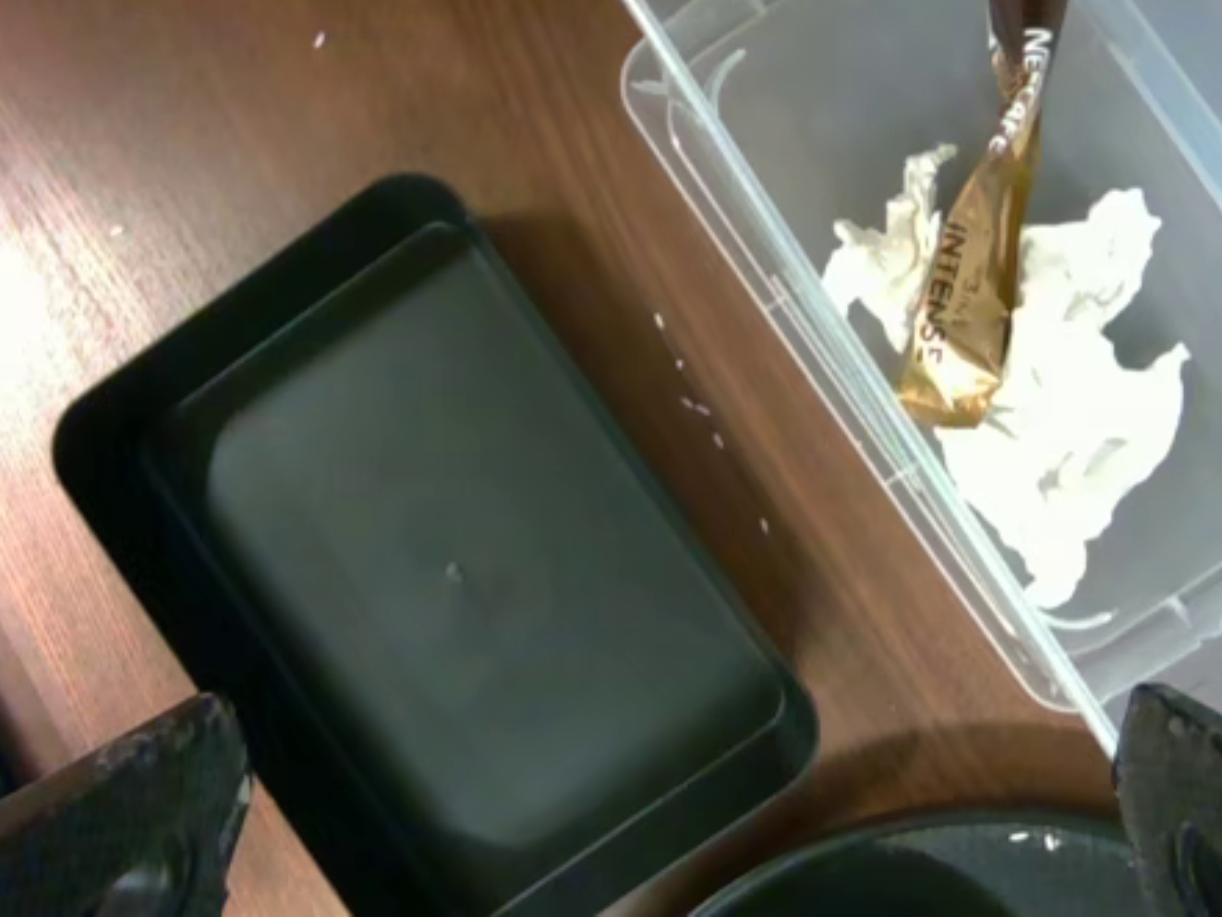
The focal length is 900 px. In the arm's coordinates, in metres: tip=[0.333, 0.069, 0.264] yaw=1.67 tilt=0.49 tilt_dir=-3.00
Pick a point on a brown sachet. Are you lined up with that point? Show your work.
Brown sachet: at (949, 380)
Spot straight below the gripper: (698, 529)
Offset right in the image ~ 0.092 m
Offset up in the image ~ 0.059 m
Image right, in the arm's axes = (cos(yaw), sin(yaw)) = (cos(1.67), sin(1.67)) = (-0.099, 0.995)
Image up, in the arm's axes = (-sin(yaw), cos(yaw)) = (-0.995, -0.099)
Move = offset right * image right + offset up * image up = 0.092 * (-0.099, 0.995) + 0.059 * (-0.995, -0.099) = (-0.068, 0.086) m
New position = tip + move = (0.333, 0.069) + (-0.068, 0.086) = (0.265, 0.155) m
Distance to move = sqrt((-0.068)**2 + 0.086**2) = 0.110 m
Lined up (within 0.02 m)? 0.110 >= 0.02, so no
